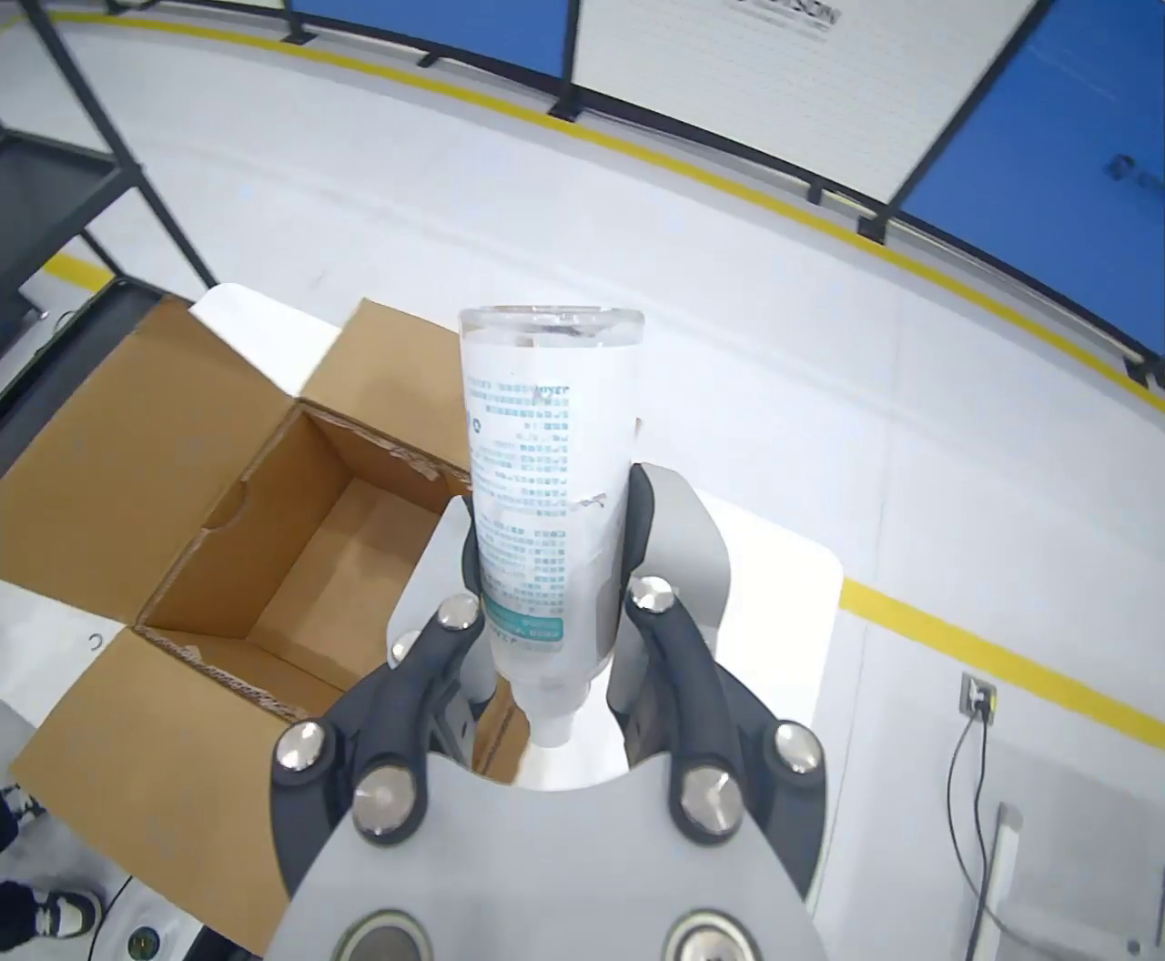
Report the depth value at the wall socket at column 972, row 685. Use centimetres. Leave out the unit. 114.4
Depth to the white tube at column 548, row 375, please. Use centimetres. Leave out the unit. 8.4
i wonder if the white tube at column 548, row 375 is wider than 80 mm nope
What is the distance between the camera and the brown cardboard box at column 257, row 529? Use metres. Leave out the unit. 0.412
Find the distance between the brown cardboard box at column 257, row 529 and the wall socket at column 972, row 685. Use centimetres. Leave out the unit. 165.1
